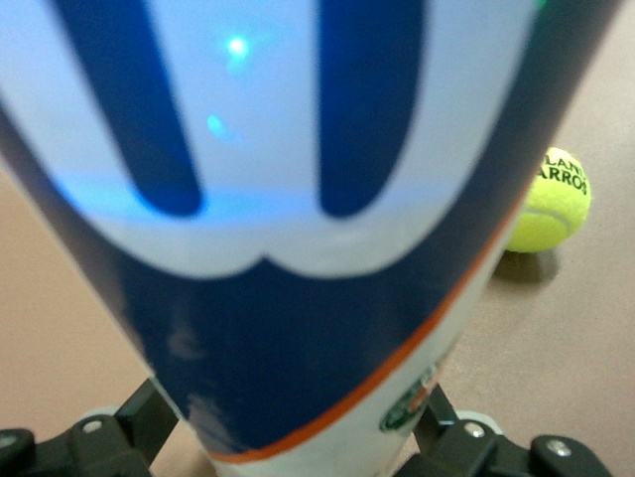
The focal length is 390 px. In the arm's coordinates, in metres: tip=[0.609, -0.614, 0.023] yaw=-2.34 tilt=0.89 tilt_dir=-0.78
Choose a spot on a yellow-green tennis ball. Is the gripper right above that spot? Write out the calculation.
Yellow-green tennis ball: pixel (554, 213)
Where the gripper would land: (298, 411)
Gap right in the image ≈ 0.140 m
Gap up in the image ≈ 0.087 m
Image right, in the arm's axes = (cos(yaw), sin(yaw)) = (cos(-2.34), sin(-2.34)) = (-0.696, -0.718)
Image up, in the arm's axes = (-sin(yaw), cos(yaw)) = (0.718, -0.696)
Move = gap right × image right + gap up × image up = 0.140 × (-0.696, -0.718) + 0.087 × (0.718, -0.696) = (-0.035, -0.161) m
Target = tip + move = (0.609, -0.614) + (-0.035, -0.161) = (0.574, -0.775) m
Distance to move = √((-0.035)² + (-0.161)²) = 0.165 m
Lined up (within 0.02 m)? 0.165 ≥ 0.02, so no
